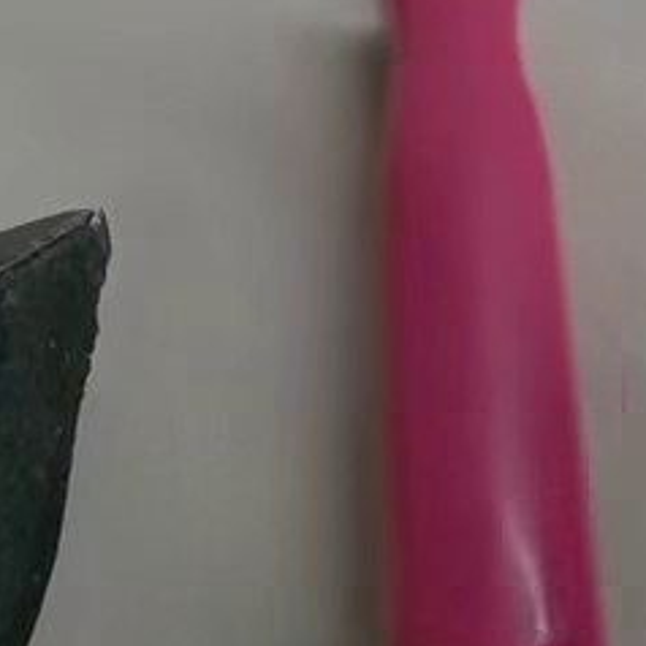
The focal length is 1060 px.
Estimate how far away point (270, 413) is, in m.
0.107
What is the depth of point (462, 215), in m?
0.106
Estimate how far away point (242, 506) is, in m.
0.103
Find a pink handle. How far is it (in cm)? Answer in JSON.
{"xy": [492, 587], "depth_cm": 9.2}
